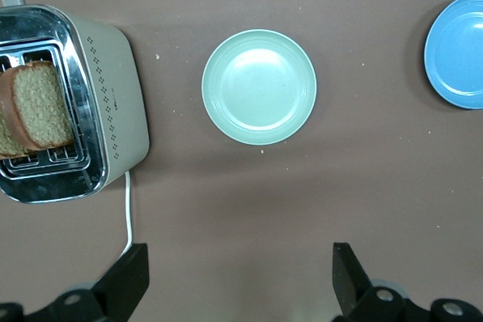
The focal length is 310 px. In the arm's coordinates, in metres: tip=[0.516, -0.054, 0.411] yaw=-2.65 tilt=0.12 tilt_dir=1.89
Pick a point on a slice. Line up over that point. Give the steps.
Slice: at (31, 99)
Where the gripper would land: (260, 118)
Offset right in the picture: about -0.264 m
Offset up in the picture: about 0.063 m
Picture right, in the arm's axes = (cos(yaw), sin(yaw)) = (cos(-2.65), sin(-2.65)) = (-0.882, -0.472)
Picture up, in the arm's axes = (-sin(yaw), cos(yaw)) = (0.472, -0.882)
Move = offset right * picture right + offset up * picture up = -0.264 * (-0.882, -0.472) + 0.063 * (0.472, -0.882) = (0.263, 0.069) m
New position = tip + move = (0.516, -0.054) + (0.263, 0.069) = (0.779, 0.015) m
Length of the move = sqrt(0.263^2 + 0.069^2) = 0.272 m
Already lined up (within 0.02 m)? 0.272 >= 0.02, so no
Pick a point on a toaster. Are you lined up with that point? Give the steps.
Toaster: at (91, 55)
Where the gripper would land: (260, 118)
Offset right in the picture: about -0.214 m
Offset up in the picture: about 0.113 m
Picture right, in the arm's axes = (cos(yaw), sin(yaw)) = (cos(-2.65), sin(-2.65)) = (-0.882, -0.472)
Picture up, in the arm's axes = (-sin(yaw), cos(yaw)) = (0.472, -0.882)
Move = offset right * picture right + offset up * picture up = -0.214 * (-0.882, -0.472) + 0.113 * (0.472, -0.882) = (0.242, 0.001) m
New position = tip + move = (0.516, -0.054) + (0.242, 0.001) = (0.758, -0.053) m
Length of the move = sqrt(0.242^2 + 0.001^2) = 0.242 m
Lined up (within 0.02 m)? 0.242 >= 0.02, so no
